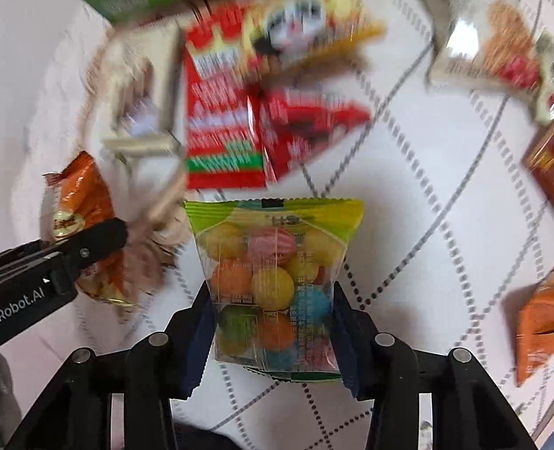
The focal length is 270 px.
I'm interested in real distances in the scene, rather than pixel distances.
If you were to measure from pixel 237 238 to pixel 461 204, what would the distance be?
0.105m

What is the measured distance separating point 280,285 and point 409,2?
7.01 inches

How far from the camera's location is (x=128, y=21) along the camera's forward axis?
19.0 centimetres

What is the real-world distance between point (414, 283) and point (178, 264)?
0.476 feet

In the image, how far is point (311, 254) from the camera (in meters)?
0.095

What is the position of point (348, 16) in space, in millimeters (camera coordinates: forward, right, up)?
(102, 36, 103)

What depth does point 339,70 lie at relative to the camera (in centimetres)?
12.8

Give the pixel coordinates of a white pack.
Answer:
[488,51]

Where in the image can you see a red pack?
(224, 113)

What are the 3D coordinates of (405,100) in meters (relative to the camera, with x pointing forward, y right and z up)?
(0.116, 0.066, 0.062)

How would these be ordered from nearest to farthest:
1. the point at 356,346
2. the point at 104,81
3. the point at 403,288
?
1. the point at 356,346
2. the point at 403,288
3. the point at 104,81

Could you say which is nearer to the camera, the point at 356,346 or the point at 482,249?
the point at 356,346

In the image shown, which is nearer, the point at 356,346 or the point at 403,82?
the point at 356,346

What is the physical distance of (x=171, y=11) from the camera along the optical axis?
17.5cm

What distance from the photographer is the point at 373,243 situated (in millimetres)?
126

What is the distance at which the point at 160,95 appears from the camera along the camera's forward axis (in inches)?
7.08

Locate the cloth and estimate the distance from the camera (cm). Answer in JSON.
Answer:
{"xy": [426, 192], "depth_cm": 11.6}

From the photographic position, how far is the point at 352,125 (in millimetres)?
128

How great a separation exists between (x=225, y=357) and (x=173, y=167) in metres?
0.130

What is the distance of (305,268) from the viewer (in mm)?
96

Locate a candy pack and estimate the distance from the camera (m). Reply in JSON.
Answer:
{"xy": [273, 280], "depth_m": 0.098}
